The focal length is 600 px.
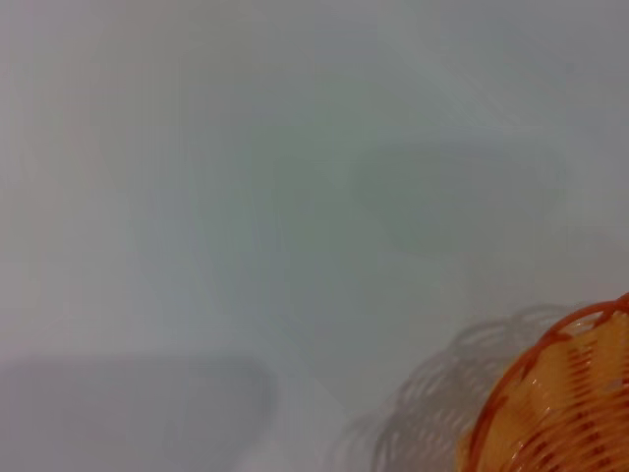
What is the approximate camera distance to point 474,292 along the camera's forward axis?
0.252m

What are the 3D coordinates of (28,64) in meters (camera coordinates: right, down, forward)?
(-0.121, -0.075, 0.261)

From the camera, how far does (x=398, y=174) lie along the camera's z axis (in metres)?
0.273

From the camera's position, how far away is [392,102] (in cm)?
29.2

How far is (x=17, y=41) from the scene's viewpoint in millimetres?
265

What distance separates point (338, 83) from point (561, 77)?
0.412 feet

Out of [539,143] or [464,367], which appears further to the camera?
[539,143]

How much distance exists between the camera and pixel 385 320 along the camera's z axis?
0.783 feet

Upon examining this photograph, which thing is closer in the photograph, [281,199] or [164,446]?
[164,446]

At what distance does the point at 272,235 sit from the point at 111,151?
0.075 metres

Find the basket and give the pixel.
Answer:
(561, 403)

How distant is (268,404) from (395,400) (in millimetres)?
48

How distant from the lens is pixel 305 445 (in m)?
0.211

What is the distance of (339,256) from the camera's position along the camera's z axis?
24.8 centimetres

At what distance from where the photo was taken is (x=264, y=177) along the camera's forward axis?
10.19 inches

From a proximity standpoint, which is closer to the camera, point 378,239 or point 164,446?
point 164,446

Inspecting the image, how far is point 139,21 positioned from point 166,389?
175 mm

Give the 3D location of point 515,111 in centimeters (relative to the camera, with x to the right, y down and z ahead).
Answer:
(10.5, -6.4, 30.6)
